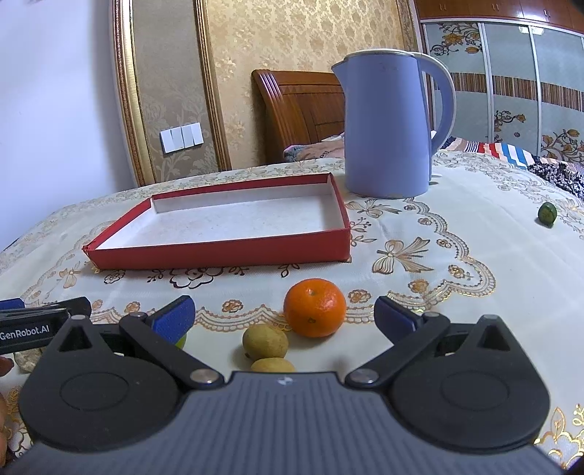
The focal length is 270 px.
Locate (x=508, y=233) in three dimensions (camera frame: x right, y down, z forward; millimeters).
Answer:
(283, 3, 257)

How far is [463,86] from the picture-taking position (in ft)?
8.31

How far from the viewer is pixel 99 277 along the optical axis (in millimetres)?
289

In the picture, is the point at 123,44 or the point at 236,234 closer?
the point at 236,234

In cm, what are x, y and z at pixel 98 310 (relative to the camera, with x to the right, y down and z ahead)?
(-19.8, 8.4, 23.2)

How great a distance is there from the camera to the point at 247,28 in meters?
1.09

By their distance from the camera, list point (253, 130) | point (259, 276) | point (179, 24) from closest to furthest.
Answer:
point (259, 276), point (179, 24), point (253, 130)

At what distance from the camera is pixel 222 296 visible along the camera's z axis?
0.24 meters

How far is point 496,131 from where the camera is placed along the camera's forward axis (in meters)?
2.45

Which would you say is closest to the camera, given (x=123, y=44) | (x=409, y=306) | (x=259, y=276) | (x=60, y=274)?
(x=409, y=306)

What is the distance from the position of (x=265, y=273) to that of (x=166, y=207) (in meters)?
0.28

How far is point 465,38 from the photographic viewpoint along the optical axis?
2.17 metres

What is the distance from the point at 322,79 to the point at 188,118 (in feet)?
2.86

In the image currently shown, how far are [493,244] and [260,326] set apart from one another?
0.27 m

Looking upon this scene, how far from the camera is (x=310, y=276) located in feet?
0.83

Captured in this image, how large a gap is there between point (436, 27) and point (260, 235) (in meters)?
3.91

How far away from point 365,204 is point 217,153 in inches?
35.60

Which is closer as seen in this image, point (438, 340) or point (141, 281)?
point (438, 340)

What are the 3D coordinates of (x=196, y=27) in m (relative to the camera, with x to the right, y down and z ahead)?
(-0.376, -0.870, 0.882)

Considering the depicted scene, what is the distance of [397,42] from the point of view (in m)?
2.06

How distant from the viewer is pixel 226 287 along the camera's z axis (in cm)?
25.2

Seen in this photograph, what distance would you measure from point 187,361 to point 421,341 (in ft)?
0.22

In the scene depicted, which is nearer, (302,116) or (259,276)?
(259,276)
